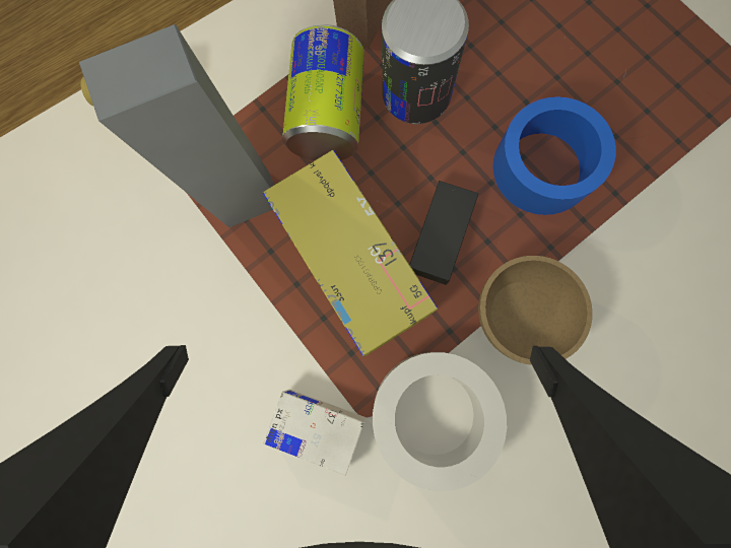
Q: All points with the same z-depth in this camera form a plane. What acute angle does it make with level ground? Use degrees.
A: 10 degrees.
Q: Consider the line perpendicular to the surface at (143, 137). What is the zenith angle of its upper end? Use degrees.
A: 90 degrees.
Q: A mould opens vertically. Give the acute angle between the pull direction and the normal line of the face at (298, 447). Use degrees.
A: 0 degrees.
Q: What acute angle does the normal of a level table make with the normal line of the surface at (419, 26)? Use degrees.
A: 0 degrees.
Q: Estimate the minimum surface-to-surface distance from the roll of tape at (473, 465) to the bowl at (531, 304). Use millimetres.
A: 23 mm.
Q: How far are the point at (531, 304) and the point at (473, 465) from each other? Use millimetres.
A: 159 mm.
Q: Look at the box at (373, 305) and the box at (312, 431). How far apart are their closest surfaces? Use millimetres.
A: 55 mm.
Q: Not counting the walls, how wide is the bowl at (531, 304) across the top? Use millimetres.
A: 88 mm.
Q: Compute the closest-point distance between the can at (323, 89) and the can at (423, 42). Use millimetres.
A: 19 mm.
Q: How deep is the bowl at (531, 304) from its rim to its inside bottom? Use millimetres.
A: 39 mm.
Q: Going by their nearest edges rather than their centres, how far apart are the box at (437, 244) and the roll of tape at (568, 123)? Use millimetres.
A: 29 mm.
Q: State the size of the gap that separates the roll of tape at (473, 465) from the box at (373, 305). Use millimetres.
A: 23 mm.
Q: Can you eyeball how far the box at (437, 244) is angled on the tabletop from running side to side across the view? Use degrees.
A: 70 degrees.
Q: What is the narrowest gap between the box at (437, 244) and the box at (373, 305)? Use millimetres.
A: 5 mm.
